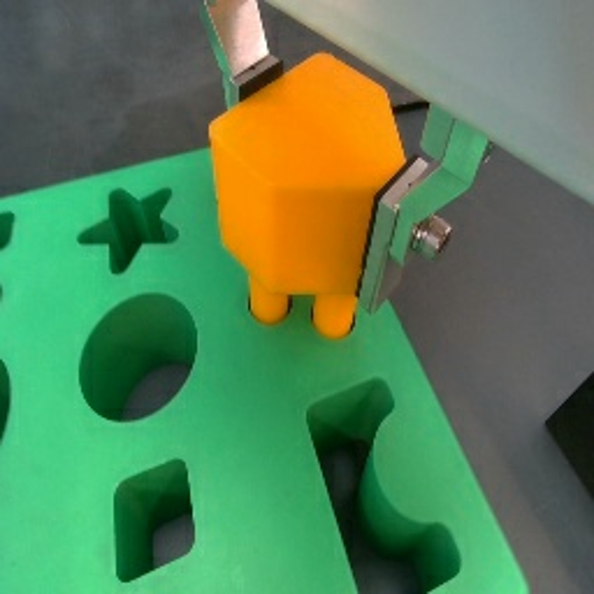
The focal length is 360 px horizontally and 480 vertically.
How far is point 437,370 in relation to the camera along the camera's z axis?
221 mm

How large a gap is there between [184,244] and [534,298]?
23.3cm

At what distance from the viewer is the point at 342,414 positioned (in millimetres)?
173

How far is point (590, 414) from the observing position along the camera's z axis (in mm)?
175

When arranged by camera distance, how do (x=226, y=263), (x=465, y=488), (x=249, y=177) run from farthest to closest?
(x=226, y=263) → (x=465, y=488) → (x=249, y=177)

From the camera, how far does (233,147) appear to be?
119 mm

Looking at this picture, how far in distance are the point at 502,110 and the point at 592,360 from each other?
8.88 inches

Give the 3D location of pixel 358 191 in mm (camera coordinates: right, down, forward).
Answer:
(21, -25, 112)

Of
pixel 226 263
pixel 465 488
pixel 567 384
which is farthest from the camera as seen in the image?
pixel 567 384

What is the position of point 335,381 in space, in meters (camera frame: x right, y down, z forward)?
(0.020, 0.027, 0.161)

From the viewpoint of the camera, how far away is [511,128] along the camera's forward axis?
0.07 meters

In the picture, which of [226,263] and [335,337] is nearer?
[335,337]

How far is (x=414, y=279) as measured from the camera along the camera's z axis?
255 mm

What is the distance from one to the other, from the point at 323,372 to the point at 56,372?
0.394 ft

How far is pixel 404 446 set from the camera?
14.7cm

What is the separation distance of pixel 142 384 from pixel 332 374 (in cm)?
11.6

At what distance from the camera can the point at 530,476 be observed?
0.19 m

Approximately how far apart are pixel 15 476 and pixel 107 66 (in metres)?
0.25

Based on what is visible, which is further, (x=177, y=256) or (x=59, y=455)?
(x=177, y=256)

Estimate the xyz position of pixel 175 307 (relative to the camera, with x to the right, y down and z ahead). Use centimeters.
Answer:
(-5.9, 0.3, 18.8)

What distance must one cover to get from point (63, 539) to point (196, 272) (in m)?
0.10

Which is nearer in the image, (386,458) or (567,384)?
(386,458)

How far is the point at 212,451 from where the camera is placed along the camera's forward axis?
0.478 feet
